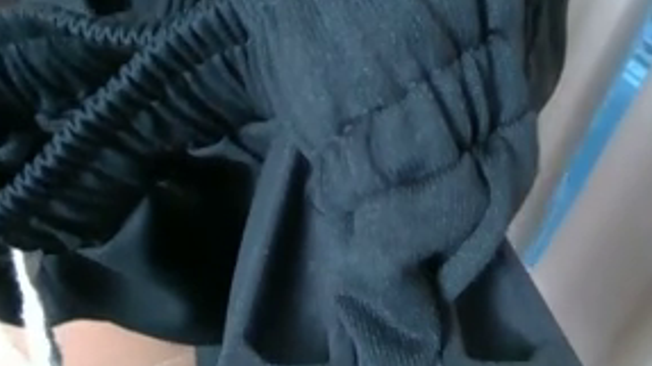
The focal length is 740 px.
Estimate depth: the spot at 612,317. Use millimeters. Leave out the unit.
1003
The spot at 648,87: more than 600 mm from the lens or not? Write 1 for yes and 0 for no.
1
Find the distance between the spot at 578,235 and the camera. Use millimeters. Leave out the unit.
959
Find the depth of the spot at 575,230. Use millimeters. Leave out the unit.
957
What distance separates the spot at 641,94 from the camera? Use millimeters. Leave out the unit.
765
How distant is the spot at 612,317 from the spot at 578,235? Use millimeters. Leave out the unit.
138
